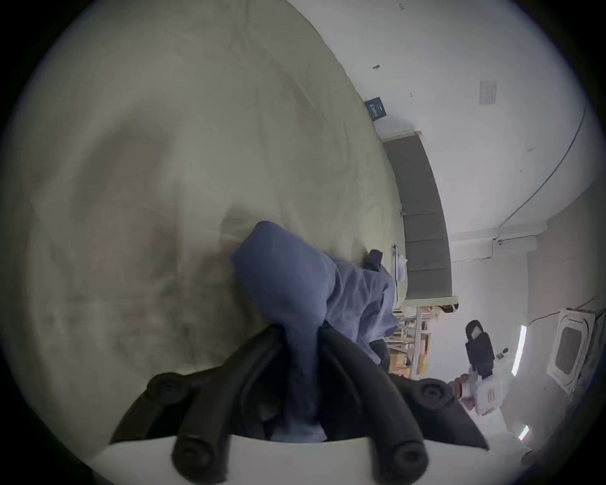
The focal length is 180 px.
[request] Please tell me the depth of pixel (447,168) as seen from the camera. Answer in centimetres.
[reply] Around 137.2 centimeters.
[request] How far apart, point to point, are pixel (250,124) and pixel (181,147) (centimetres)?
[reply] approx 5.6 centimeters
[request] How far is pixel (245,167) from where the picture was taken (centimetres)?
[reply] I'd estimate 10.0 centimeters.
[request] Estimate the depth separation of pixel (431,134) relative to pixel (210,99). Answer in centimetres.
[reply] About 95.2 centimeters further away.
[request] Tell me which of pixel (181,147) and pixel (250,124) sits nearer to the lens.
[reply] It's pixel (181,147).
